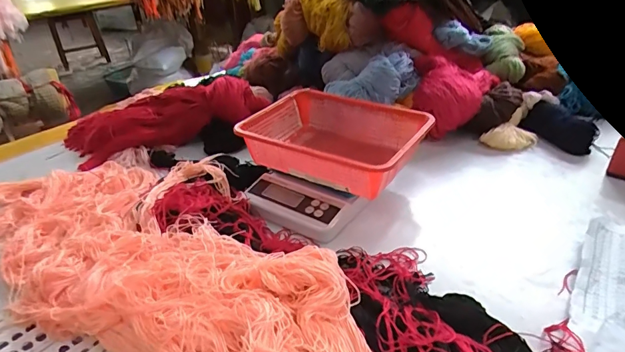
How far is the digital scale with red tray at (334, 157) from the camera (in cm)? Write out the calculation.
Edge pixels: (235, 124), (433, 124)
Actual size ≈ 30.1 cm
Size in pixels = 433 - 235 = 198 px
Focal length ≈ 420 px
Depth = focal length · actual size / size in pixels = 420 · 30.1 / 198 = 63.8 cm
